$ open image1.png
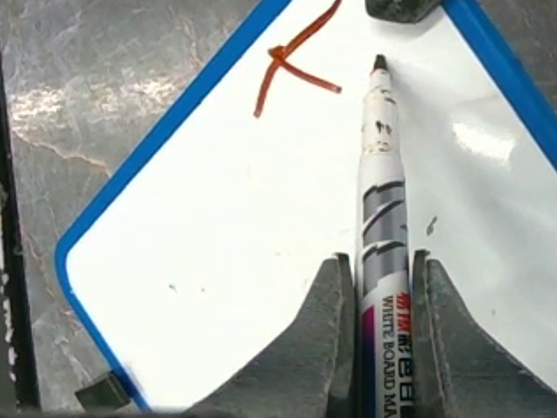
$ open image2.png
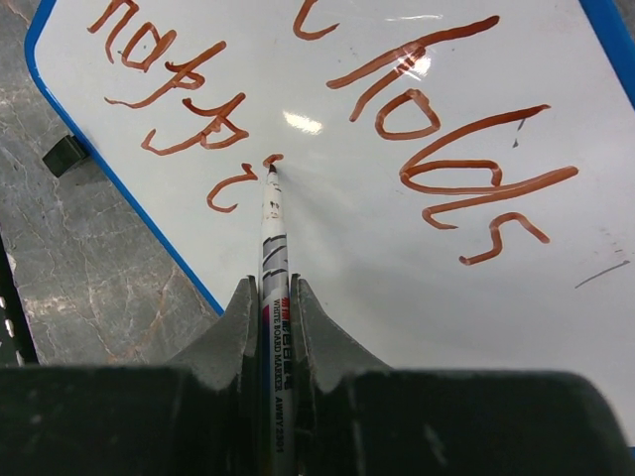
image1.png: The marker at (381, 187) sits 147 millimetres from the camera.
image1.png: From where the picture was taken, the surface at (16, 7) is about 348 millimetres away.
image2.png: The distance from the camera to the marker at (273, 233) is 151 millimetres.
